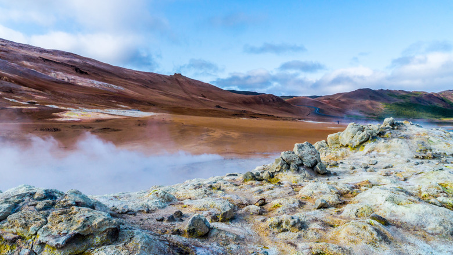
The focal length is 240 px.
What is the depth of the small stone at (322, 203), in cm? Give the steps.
Opposite edges: (314, 205), (328, 205)
Real size: about 25.0 cm
Size in pixels = 328 - 314 = 14 px
Depth = focal length * real size / size in pixels = 240 * 25.0 / 14 = 428.6 cm
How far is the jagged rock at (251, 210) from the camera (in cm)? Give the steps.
Opposite edges: (242, 209), (262, 210)
Real size: about 35.0 cm
Size in pixels = sqrt((262 - 242)^2 + (210 - 209)^2) = 20 px
Depth = focal length * real size / size in pixels = 240 * 35.0 / 20 = 420.0 cm
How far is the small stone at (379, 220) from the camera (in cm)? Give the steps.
Opposite edges: (370, 215), (388, 224)
Real size: about 28.6 cm
Size in pixels = sqrt((388 - 370)^2 + (224 - 215)^2) = 20 px
Depth = focal length * real size / size in pixels = 240 * 28.6 / 20 = 343.2 cm
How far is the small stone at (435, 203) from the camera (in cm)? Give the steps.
Opposite edges: (427, 200), (442, 205)
Real size: about 25.2 cm
Size in pixels = sqrt((442 - 427)^2 + (205 - 200)^2) = 16 px
Depth = focal length * real size / size in pixels = 240 * 25.2 / 16 = 378.0 cm
